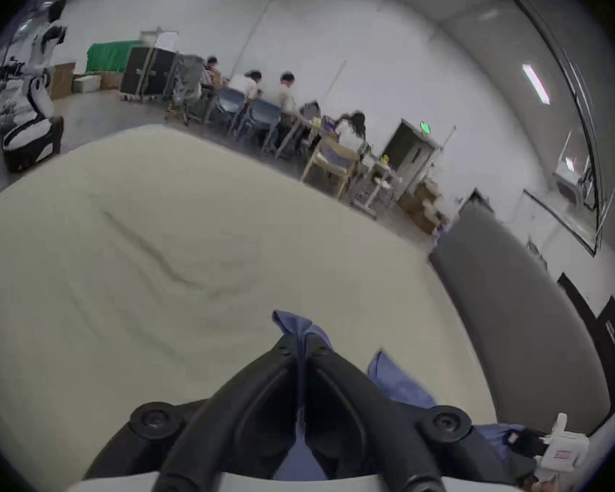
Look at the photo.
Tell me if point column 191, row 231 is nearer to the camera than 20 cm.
no
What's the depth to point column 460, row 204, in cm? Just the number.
592.3
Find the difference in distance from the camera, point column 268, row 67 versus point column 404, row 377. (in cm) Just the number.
349.7
